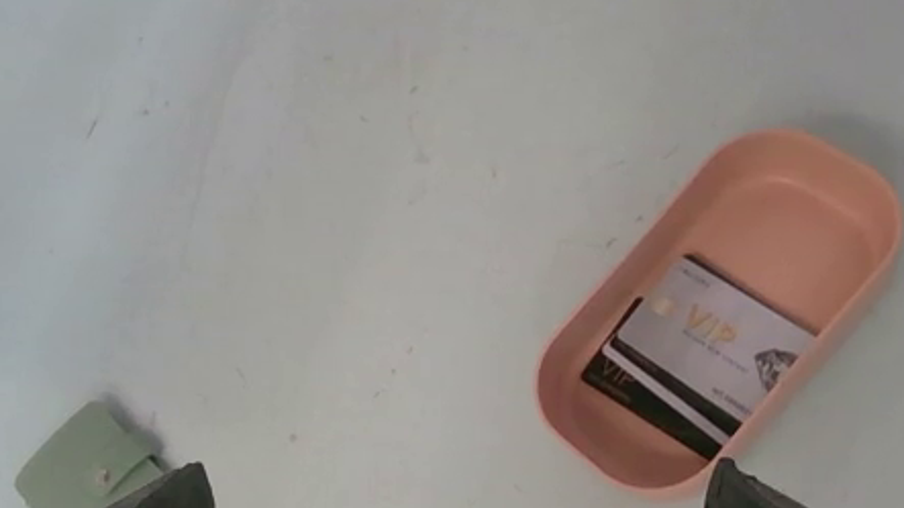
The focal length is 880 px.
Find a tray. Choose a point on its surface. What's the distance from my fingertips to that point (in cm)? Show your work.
Where the fingertips would meet: at (455, 486), depth ≈ 14.9 cm
Tray: at (817, 151), depth ≈ 42.1 cm
Forward = object depth - fingertip depth = 42.1 - 14.9 = 27.2 cm
Right of the fingertips ≈ 17.1 cm
Down from the fingertips ≈ -12.9 cm
Distance = √(forward² + right² + down²) = √(27.2² + 17.1² + (-12.9)²) = 34.6 cm
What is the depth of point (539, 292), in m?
0.490
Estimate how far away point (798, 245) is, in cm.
44.2
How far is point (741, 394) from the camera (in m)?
0.423
